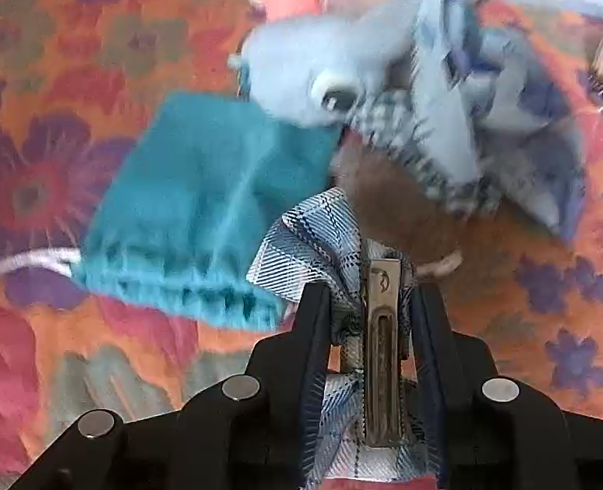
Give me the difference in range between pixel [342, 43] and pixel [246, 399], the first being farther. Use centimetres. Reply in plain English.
The front-to-back separation from pixel [246, 399] back to pixel [342, 43] is 10.6 cm.

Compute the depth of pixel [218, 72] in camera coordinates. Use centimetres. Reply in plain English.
Seen from the camera, pixel [218, 72] lies at a depth of 26.3 cm.

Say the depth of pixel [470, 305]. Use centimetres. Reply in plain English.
The camera sees pixel [470, 305] at a depth of 18.2 cm.

